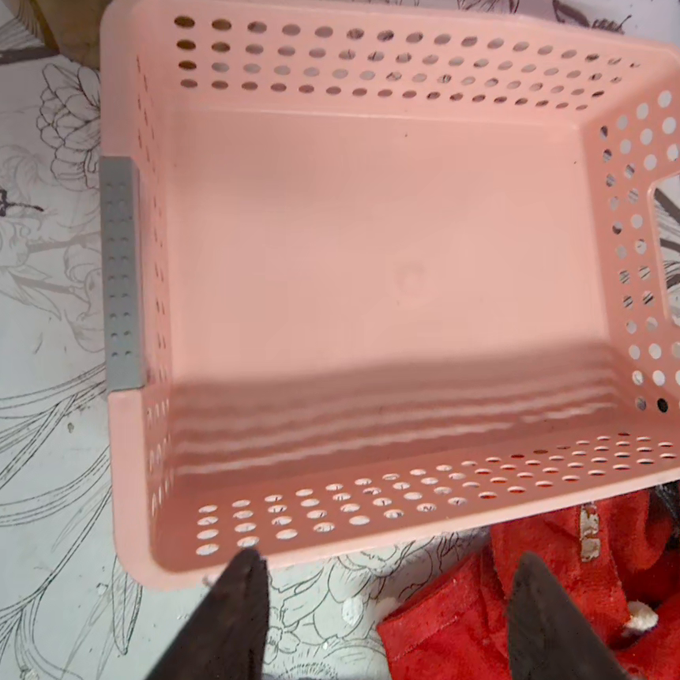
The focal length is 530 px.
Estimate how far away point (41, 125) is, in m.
0.263
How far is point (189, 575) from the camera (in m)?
0.184
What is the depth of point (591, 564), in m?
0.258
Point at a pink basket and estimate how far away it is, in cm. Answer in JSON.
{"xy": [398, 351], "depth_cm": 30.2}
